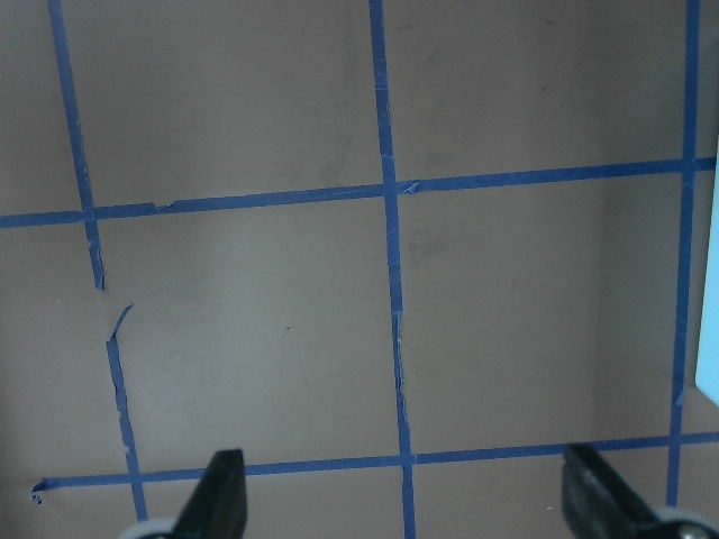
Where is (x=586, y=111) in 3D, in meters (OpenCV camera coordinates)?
(0.175, -0.123, 0.405)

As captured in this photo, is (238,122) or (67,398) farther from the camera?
(67,398)

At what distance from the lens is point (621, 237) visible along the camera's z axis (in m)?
0.425

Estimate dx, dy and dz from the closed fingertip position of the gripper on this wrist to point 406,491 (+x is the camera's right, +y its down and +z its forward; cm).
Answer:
(2.8, 14.4, 31.5)

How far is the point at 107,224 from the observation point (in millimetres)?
427

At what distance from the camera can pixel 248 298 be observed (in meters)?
0.439

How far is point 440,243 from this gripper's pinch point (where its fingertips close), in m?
0.284

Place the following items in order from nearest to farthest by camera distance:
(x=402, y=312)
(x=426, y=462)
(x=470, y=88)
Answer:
(x=470, y=88) → (x=402, y=312) → (x=426, y=462)

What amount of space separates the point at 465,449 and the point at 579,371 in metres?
0.121

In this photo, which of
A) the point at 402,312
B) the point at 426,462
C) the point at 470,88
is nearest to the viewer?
the point at 470,88

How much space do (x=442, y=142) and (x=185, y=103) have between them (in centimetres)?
20.2

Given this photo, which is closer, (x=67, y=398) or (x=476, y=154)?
(x=476, y=154)

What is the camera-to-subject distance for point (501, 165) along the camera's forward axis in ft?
1.359

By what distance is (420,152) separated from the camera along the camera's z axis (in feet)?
1.355

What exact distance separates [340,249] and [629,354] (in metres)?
0.262

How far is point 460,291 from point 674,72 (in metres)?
0.235

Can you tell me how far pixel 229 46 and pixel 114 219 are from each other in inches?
6.57

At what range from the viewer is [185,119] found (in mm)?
409

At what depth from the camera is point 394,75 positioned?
0.401 m

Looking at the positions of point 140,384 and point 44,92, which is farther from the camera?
point 140,384

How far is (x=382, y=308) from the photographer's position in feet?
1.442

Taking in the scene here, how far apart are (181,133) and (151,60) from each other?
0.058m

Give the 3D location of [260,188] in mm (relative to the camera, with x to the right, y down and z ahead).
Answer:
(-82, -66, 420)

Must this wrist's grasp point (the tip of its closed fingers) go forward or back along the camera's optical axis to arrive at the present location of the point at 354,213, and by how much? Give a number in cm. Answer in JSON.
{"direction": "forward", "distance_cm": 26.3}

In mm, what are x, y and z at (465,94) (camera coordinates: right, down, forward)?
(80, -135, 404)

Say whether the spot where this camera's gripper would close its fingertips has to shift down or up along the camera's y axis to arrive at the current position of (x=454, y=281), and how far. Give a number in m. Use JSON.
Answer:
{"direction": "up", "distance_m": 0.048}

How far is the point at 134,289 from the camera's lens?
1.438 feet
